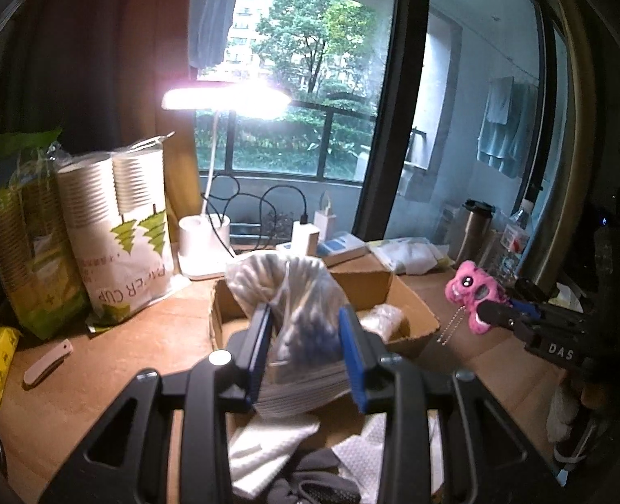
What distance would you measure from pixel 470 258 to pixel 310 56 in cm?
61.5

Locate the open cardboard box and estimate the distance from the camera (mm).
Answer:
[412,308], 329 mm

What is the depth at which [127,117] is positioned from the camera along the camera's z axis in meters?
0.263

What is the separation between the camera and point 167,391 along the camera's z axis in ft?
0.199

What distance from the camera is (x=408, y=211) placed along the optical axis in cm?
219.2

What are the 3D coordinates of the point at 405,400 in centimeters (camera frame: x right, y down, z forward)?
(2.7, 4.1, 5.7)

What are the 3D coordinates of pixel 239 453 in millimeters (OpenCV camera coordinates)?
(-55, 164, 148)

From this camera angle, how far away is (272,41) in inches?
15.95

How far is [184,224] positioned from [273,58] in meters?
0.409

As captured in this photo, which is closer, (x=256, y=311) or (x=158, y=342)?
(x=256, y=311)

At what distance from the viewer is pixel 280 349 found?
4.17 inches

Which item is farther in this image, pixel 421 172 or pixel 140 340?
pixel 421 172

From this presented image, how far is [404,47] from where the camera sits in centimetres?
41.4

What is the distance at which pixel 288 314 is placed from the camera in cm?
11.8

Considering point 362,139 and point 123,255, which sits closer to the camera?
point 123,255

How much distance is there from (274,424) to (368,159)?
0.615 m

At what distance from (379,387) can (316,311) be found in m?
0.059

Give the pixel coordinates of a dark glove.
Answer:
[305,488]

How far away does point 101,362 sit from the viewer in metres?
0.198
